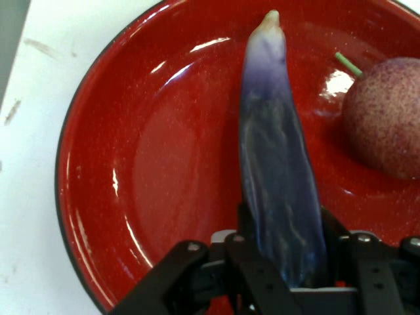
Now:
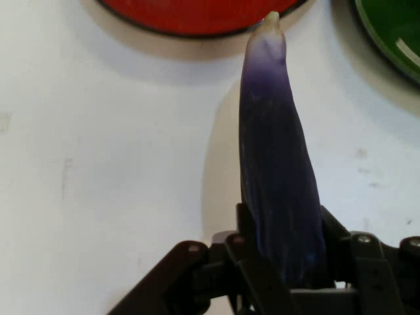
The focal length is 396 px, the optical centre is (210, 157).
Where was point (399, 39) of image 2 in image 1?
out of view
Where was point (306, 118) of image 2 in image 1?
out of view
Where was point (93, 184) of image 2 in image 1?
out of view
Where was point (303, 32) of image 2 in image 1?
out of view
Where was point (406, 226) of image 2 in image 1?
out of view
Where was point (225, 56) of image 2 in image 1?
out of view
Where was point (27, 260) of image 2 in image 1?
out of view
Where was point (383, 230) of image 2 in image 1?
out of view
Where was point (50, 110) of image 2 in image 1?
out of view
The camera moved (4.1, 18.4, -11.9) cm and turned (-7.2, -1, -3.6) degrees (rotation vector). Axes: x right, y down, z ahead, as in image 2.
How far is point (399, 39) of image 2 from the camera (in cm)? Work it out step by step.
In image 1: out of view, so can't triangulate
Depth ≈ 32.1 cm
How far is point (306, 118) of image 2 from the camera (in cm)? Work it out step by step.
In image 1: out of view, so can't triangulate
Depth ≈ 32.2 cm
